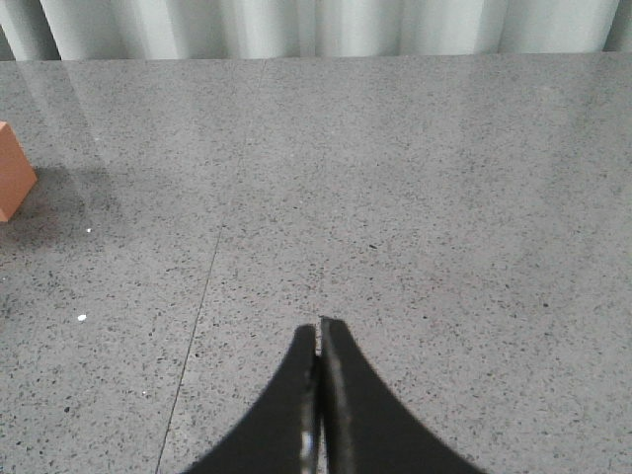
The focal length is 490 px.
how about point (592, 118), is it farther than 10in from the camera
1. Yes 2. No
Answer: 1.
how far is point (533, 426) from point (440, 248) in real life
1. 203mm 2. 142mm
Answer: 2.
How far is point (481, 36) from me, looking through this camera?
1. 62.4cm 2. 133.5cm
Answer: 1.
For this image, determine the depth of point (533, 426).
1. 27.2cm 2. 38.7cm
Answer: 1.
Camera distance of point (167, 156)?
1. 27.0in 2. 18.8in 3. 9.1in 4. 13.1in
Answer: 2.
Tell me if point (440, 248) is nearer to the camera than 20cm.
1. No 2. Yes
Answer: 1.
